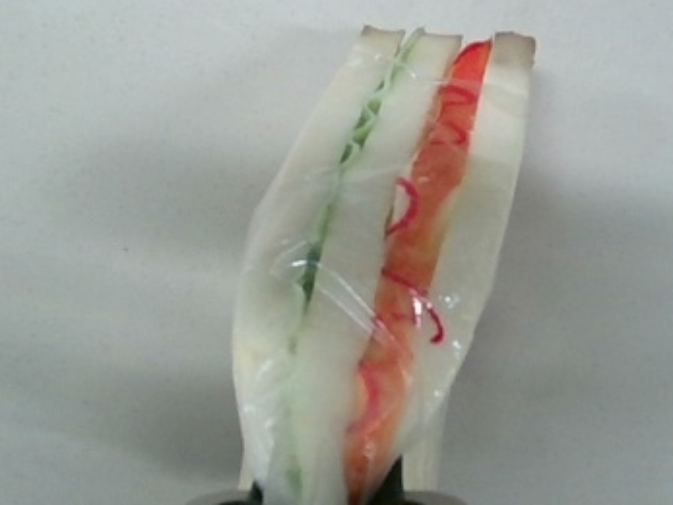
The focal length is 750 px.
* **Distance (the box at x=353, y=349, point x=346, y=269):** No box in this image.
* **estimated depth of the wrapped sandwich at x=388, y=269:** 144 millimeters.
